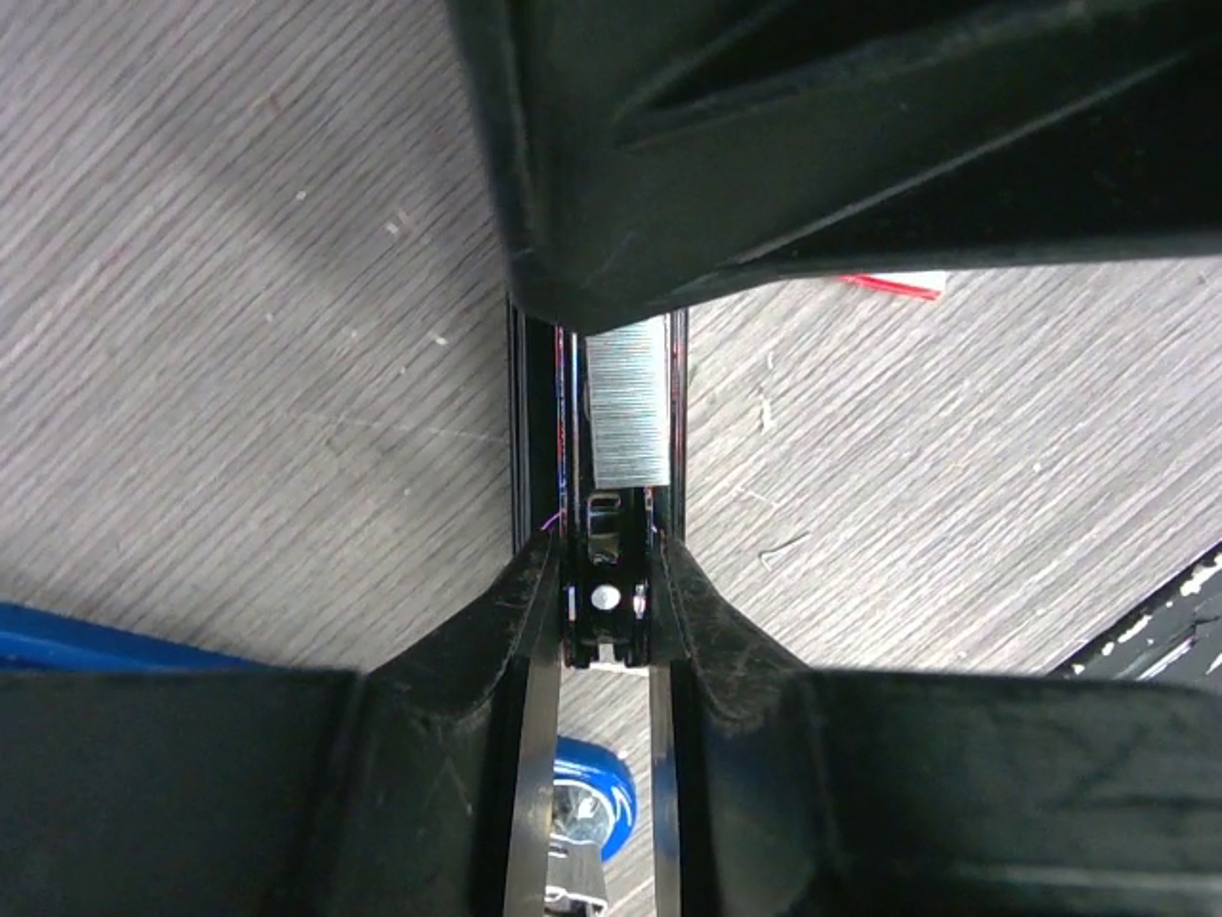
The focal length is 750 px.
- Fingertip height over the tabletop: 1.8 cm
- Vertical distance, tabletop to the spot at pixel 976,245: 9.8 cm
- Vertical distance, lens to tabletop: 15.2 cm
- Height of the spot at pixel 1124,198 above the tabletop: 10.6 cm
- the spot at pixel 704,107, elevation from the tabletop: 9.7 cm
